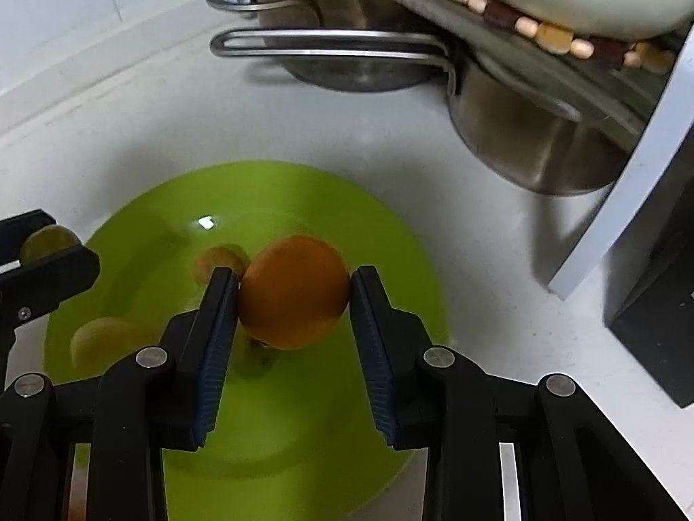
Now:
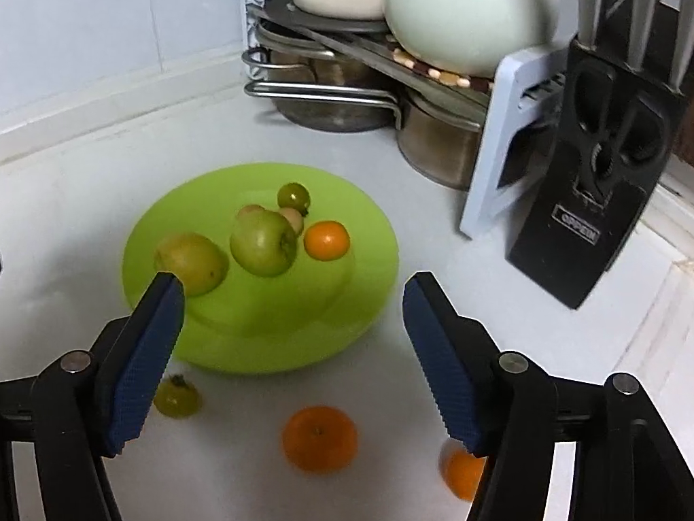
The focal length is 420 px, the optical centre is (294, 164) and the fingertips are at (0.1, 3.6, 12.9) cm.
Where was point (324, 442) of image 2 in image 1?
out of view
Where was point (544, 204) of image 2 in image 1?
[684, 271]
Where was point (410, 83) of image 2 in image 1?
[478, 39]
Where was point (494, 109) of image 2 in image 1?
[666, 114]
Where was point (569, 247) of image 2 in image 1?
out of view
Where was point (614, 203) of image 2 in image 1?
out of view
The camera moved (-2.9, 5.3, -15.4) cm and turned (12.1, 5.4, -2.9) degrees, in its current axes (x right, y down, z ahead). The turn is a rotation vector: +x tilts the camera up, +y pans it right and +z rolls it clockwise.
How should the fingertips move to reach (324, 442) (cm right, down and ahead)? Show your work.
Match in image 1: out of view, so can't triangulate
Depth by eye ≈ 18.5 cm
Right of the camera ≈ 1.6 cm
Down from the camera ≈ 14.6 cm
From the fingertips = (right, down, depth) − fingertips = (1.6, 14.6, 18.5) − (0.1, 3.6, 12.9) = (1.5, 11.0, 5.6) cm
Is that point where the fingertips would close? no
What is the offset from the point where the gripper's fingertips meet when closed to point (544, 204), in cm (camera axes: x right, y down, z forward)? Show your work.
Match in image 1: (684, 271)
Lens distortion: too large to triangulate
Depth by eye ≈ 27.9 cm
Right of the camera ≈ 19.1 cm
Down from the camera ≈ 3.1 cm
From the fingertips = (right, down, depth) − fingertips = (19.1, 3.1, 27.9) − (0.1, 3.6, 12.9) = (19.0, -0.5, 15.0) cm
Is that point where the fingertips would close? no
